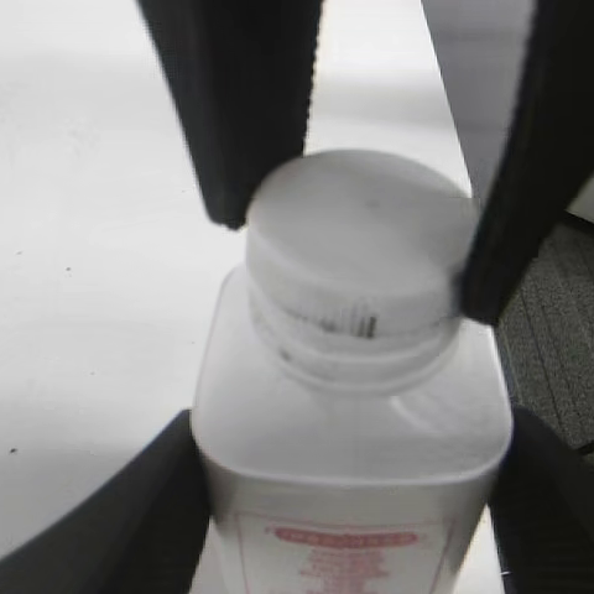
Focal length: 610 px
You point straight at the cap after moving 0 mm right and 48 mm up.
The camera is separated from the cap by 95 mm.
